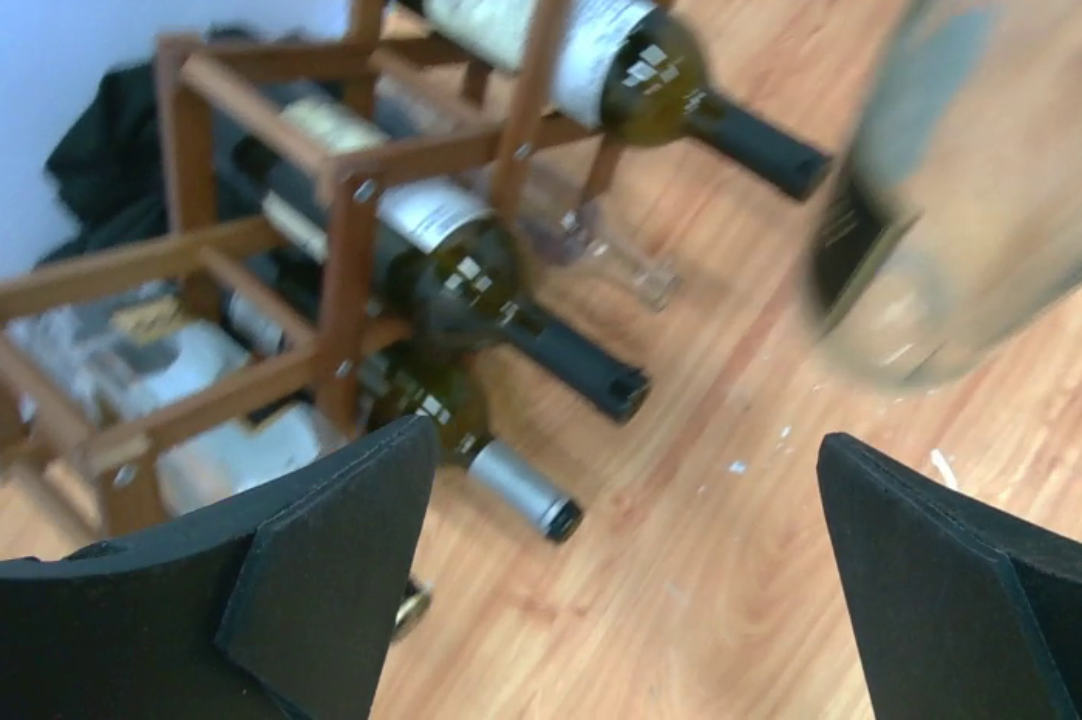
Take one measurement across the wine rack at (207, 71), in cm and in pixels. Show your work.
Actual size ≈ 32.6 cm
Edges: (38, 502), (420, 34)
Apparent size = √((420 − 38)² + (502 − 34)²) = 604 px
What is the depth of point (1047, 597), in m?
0.069
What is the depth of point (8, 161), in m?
0.447
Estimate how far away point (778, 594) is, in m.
0.436
